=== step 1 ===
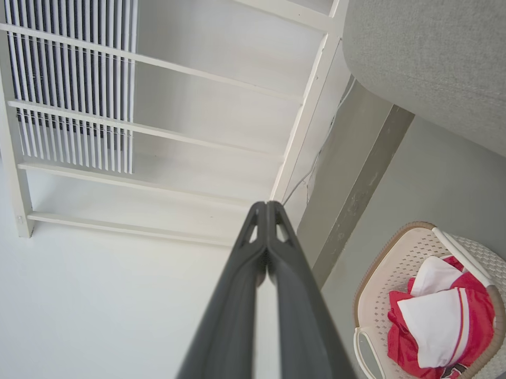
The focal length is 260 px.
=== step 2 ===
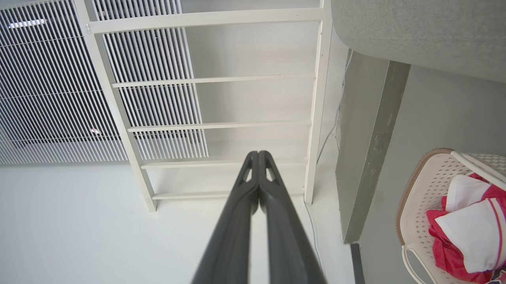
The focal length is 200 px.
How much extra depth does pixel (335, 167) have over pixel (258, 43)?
6.1 inches.
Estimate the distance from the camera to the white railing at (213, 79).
29.5 inches.
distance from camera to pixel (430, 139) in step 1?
22.7 inches.
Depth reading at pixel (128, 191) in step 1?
39.2 inches.
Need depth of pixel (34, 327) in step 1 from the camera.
32.2 inches.
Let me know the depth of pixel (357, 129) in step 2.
31.6 inches.
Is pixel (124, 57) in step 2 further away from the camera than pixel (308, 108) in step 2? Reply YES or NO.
NO.
